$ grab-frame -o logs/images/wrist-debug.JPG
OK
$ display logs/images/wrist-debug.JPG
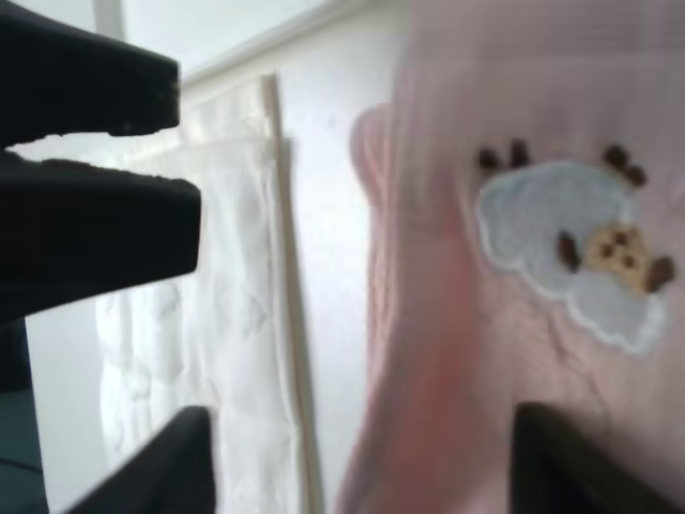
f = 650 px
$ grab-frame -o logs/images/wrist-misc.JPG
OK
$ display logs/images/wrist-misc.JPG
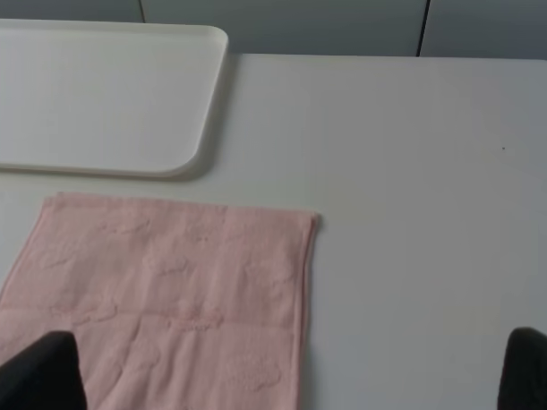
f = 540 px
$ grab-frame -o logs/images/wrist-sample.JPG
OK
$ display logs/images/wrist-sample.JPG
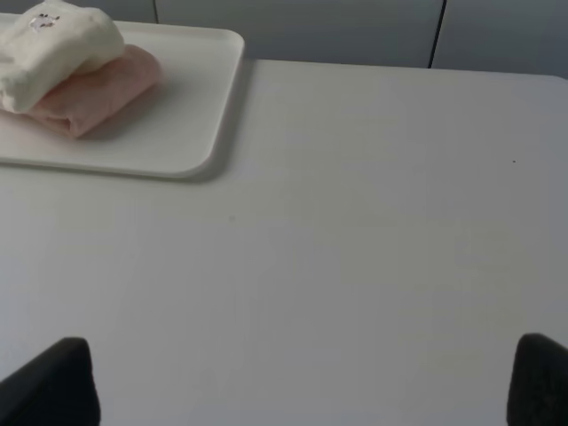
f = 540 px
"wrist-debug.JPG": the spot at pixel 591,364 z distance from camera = 0.111 m
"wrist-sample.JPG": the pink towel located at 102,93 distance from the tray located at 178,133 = 0.081 m
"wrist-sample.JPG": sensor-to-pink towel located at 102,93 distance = 0.531 m
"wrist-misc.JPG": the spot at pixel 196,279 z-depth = 0.433 m
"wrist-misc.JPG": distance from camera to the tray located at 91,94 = 0.594 m
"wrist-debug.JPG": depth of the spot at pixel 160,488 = 0.089 m
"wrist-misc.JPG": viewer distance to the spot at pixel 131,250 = 0.454 m
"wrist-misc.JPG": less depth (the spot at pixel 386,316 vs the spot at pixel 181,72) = the spot at pixel 386,316
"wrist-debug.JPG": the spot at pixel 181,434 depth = 0.105 m
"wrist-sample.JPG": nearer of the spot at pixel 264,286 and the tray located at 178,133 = the spot at pixel 264,286
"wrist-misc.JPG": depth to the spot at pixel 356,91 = 0.594 m
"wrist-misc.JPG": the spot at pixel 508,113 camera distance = 0.572 m
